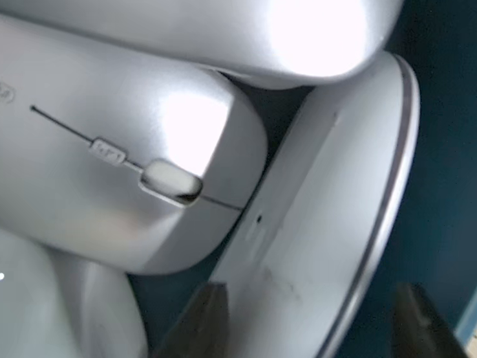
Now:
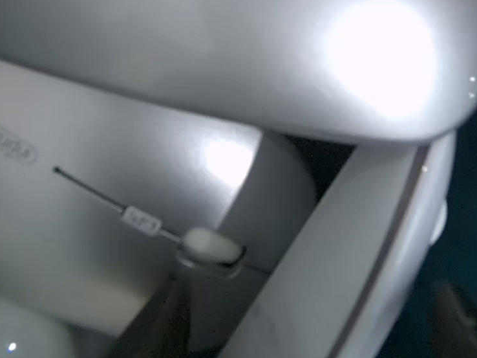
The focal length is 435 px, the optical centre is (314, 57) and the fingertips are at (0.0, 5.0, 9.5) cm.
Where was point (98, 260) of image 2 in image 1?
[73, 191]
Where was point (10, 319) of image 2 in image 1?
[2, 246]
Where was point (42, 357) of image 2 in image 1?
[29, 278]
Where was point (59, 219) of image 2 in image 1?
[38, 153]
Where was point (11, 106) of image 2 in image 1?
out of view
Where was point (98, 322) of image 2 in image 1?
[72, 244]
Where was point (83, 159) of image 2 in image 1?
[56, 98]
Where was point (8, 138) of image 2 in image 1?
out of view
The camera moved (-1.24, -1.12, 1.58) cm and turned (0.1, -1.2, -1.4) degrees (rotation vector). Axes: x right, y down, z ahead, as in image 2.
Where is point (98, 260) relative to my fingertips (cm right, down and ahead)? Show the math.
Same point in image 1: (73, 191)
Lens distortion: small
Without the rotation = (73, 191) rotated by (-0.1, 1.2, 1.4) degrees = (81, 185)
Shift in y = 185 − 260 = -75 px
Pixels from centre = 185 − 57 = 128 px
Depth = (focal length × move down − pixels from centre × move ahead) ÷ shift = (435 × (-1.12) − 128 × 1.58) ÷ (-75) = (-487.2 − 202.24) ÷ (-75) = -689.44 ÷ (-75) = 9.2 cm
Right of the camera ≈ -4.5 cm
Down from the camera ≈ 4.0 cm
Offset = (right, down, depth) − fingertips = (-4.5, 4.0, 9.2) − (0.0, 5.0, 9.5) = (-4.5, -1.0, -0.3) cm
Would the fingertips close on that exact spot? maybe
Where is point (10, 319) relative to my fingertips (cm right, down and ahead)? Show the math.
Same point in image 1: (2, 246)
Lens distortion: small
Without the rotation = (2, 246) rotated by (-0.1, 1.2, 1.4) degrees = (11, 237)
Shift in y = 237 − 319 = -82 px
Pixels from centre = 237 − 57 = 180 px
Depth = (focal length × move down − pixels from centre × move ahead) ÷ shift = (435 × (-1.12) − 180 × 1.58) ÷ (-82) = (-487.2 − 284.4) ÷ (-82) = -771.6 ÷ (-82) = 9.4 cm
Right of the camera ≈ -6.6 cm
Down from the camera ≈ 5.3 cm
Offset = (right, down, depth) − fingertips = (-6.6, 5.3, 9.4) − (0.0, 5.0, 9.5) = (-6.6, 0.3, -0.1) cm
Would the fingertips close on that exact spot? no
